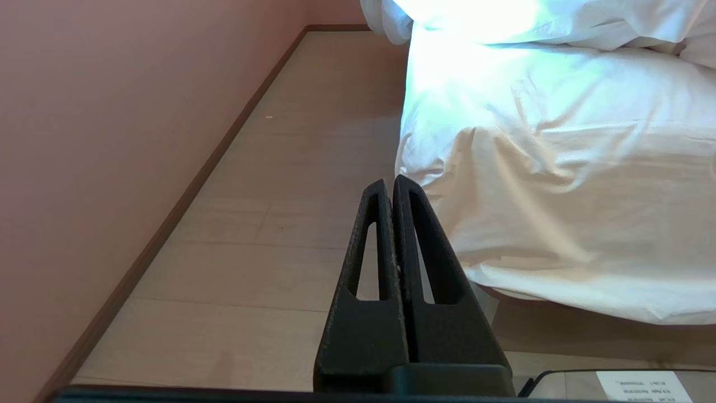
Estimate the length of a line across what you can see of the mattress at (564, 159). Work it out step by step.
Actual span ≈ 33.6 cm
Opposite edges: (549, 300), (577, 47)
Apparent span = sqrt((577 - 549)^2 + (300 - 47)^2) = 255 px
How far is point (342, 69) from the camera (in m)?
1.93
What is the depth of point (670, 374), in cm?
49.5
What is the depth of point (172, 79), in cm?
105.2
